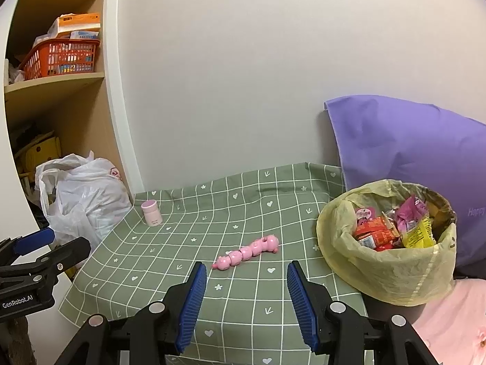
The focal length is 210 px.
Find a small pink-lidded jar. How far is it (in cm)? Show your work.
Position in the image: (152, 213)
Opposite edges: (147, 200), (156, 226)
Apparent size = sqrt((156 - 147)^2 + (226 - 200)^2) = 28 px
Physical size ≈ 7.8 cm
Distance = focal length * physical size / apparent size = 210 * 7.8 / 28 = 58.5 cm
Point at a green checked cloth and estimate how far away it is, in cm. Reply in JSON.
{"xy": [184, 244], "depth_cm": 49.3}
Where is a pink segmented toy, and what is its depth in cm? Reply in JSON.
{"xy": [246, 253], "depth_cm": 41.1}
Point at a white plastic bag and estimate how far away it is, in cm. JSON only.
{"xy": [84, 196], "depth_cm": 41.8}
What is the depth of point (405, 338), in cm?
5.1
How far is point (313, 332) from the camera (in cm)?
6.8
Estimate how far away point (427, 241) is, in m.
0.217
